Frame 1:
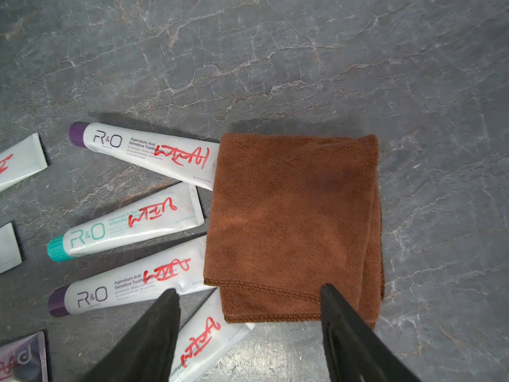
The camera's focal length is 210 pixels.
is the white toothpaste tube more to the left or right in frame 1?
left
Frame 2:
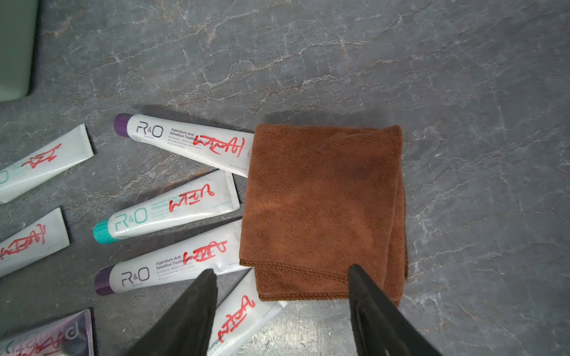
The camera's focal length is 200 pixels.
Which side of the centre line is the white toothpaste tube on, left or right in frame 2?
left
